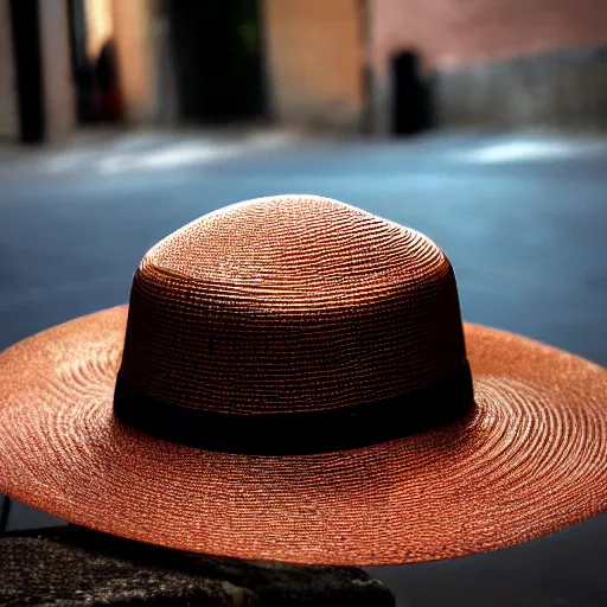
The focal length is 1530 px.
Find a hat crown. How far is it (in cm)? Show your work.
Location: (292, 310)
Endpoints: (128, 319), (458, 300)
Apparent size = sqrt((458 - 128)**2 + (319 - 300)**2) = 331 px
Physical size ~ 17.0 cm
Depth = focal length * physical size / apparent size = 1530 * 17.0 / 331 = 78.6 cm
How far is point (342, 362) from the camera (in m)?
0.781
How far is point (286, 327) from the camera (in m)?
0.778
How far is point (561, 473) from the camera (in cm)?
78.1
